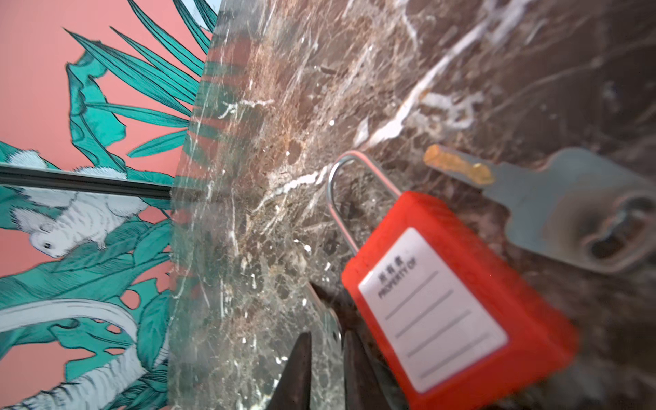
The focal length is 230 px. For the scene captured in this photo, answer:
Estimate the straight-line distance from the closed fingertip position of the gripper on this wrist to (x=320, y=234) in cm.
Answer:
5.0

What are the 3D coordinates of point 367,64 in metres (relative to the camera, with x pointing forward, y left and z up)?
(0.107, -0.020, 0.065)

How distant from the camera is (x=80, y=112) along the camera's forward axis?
0.465m

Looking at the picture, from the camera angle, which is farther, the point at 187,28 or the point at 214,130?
the point at 187,28

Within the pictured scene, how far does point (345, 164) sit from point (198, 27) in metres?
0.456

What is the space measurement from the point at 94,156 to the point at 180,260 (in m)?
0.351

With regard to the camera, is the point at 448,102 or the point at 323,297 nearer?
the point at 448,102

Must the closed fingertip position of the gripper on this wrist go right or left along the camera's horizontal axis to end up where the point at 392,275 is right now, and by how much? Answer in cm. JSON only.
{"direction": "right", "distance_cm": 2.0}

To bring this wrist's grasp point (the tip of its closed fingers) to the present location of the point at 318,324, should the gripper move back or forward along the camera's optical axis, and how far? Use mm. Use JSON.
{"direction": "forward", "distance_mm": 27}

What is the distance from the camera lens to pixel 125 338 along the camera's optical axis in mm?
523

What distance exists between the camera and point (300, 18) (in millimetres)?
158

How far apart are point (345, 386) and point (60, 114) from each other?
702 mm

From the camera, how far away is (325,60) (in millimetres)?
133

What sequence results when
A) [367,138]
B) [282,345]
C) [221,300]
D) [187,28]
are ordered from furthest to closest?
1. [187,28]
2. [221,300]
3. [282,345]
4. [367,138]

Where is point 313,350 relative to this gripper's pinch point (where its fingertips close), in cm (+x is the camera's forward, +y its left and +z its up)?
(2.9, 0.5, -1.9)

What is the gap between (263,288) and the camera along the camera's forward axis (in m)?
0.174

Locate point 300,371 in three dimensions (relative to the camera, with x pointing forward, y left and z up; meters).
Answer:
(0.069, 0.007, -0.045)

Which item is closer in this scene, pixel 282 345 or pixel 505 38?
pixel 505 38

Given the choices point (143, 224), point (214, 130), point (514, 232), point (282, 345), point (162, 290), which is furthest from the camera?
point (143, 224)

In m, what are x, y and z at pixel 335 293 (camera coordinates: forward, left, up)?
(0.114, -0.005, -0.037)

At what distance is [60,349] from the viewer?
462 millimetres

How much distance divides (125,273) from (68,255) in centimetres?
11.5

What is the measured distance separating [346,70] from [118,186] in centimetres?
77.8

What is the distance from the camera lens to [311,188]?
13.5 cm

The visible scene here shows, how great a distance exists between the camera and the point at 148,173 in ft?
2.102

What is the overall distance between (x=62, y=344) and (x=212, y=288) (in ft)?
1.541

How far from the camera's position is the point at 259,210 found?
0.189m
